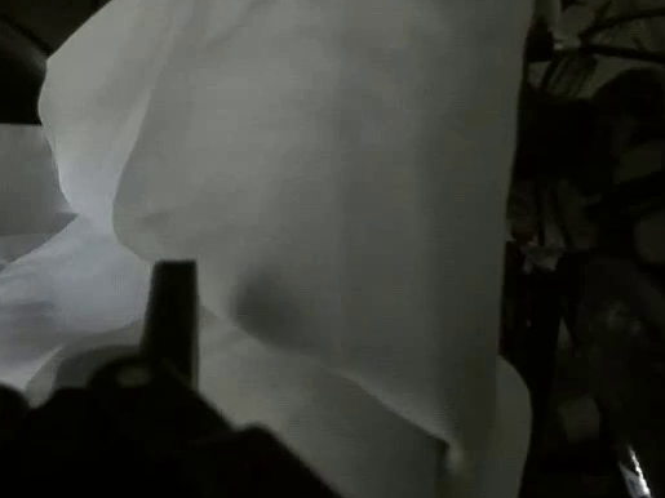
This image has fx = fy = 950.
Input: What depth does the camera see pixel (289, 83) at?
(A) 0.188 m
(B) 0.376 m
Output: (A) 0.188 m
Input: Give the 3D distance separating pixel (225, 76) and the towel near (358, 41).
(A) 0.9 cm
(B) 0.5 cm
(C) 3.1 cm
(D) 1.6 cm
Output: (C) 3.1 cm
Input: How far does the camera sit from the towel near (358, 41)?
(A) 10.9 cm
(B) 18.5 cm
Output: (B) 18.5 cm
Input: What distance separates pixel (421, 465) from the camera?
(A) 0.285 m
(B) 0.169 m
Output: (B) 0.169 m
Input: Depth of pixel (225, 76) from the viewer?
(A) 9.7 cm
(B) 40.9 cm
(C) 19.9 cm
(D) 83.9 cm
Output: (C) 19.9 cm
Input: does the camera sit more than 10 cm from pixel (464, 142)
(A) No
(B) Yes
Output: (B) Yes
